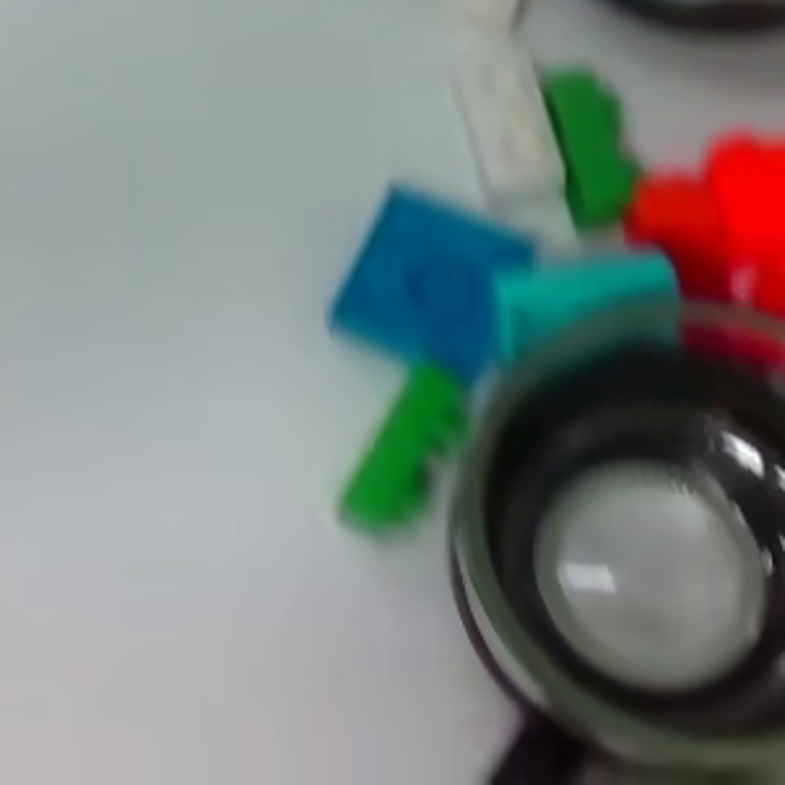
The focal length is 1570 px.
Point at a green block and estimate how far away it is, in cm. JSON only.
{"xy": [424, 427], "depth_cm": 29.6}
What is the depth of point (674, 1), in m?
0.320
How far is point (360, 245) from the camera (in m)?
0.314
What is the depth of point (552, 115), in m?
0.324
